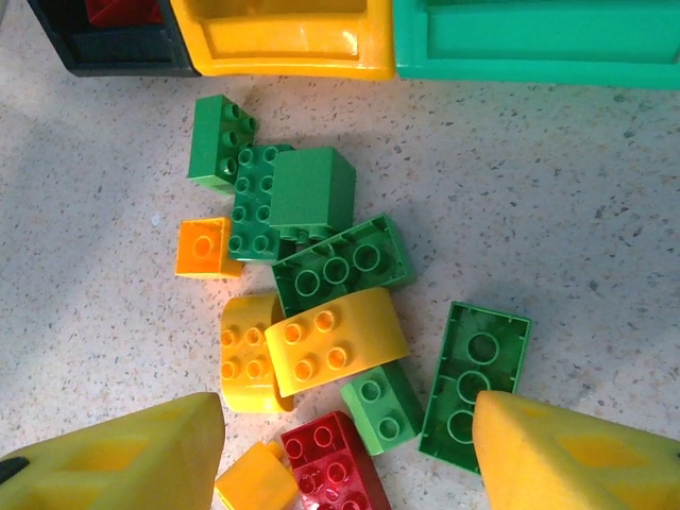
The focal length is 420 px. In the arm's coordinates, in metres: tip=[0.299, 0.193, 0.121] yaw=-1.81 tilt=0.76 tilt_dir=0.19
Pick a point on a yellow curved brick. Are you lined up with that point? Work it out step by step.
Yellow curved brick: at (347, 335)
Spot straight below the gripper: (425, 384)
Gap right in the image ≈ -0.028 m
Gap up in the image ≈ 0.020 m
Image right, in the arm's axes = (cos(yaw), sin(yaw)) = (cos(-1.81), sin(-1.81)) = (-0.237, -0.972)
Image up, in the arm's axes = (-sin(yaw), cos(yaw)) = (0.972, -0.237)
Move = gap right * image right + gap up * image up = -0.028 * (-0.237, -0.972) + 0.020 * (0.972, -0.237) = (0.026, 0.022) m
Goal = tip + move = (0.299, 0.193) + (0.026, 0.022) = (0.325, 0.215) m
Distance to move = sqrt(0.026^2 + 0.022^2) = 0.034 m
Lined up (within 0.02 m)? 0.034 >= 0.02, so no
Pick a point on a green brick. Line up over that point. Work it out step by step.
Green brick: at (380, 398)
Spot straight below the gripper: (425, 384)
Gap right in the image ≈ -0.017 m
Gap up in the image ≈ -0.006 m
Image right, in the arm's axes = (cos(yaw), sin(yaw)) = (cos(-1.81), sin(-1.81)) = (-0.237, -0.972)
Image up, in the arm's axes = (-sin(yaw), cos(yaw)) = (0.972, -0.237)
Move = gap right * image right + gap up * image up = -0.017 * (-0.237, -0.972) + (-0.006) * (0.972, -0.237) = (-0.002, 0.018) m
Goal = tip + move = (0.299, 0.193) + (-0.002, 0.018) = (0.297, 0.211) m
Distance to move = sqrt((-0.002)^2 + 0.018^2) = 0.018 m
Already lined up (within 0.02 m)? 0.018 < 0.02, so yes
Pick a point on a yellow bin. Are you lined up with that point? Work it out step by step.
Yellow bin: at (308, 37)
Spot straight below the gripper: (425, 384)
Gap right in the image ≈ -0.043 m
Gap up in the image ≈ 0.160 m
Image right, in the arm's axes = (cos(yaw), sin(yaw)) = (cos(-1.81), sin(-1.81)) = (-0.237, -0.972)
Image up, in the arm's axes = (-sin(yaw), cos(yaw)) = (0.972, -0.237)
Move = gap right * image right + gap up * image up = -0.043 * (-0.237, -0.972) + 0.160 * (0.972, -0.237) = (0.166, 0.004) m
Goal = tip + move = (0.299, 0.193) + (0.166, 0.004) = (0.465, 0.197) m
Distance to move = sqrt(0.166^2 + 0.004^2) = 0.166 m
Lined up (within 0.02 m)? 0.166 >= 0.02, so no
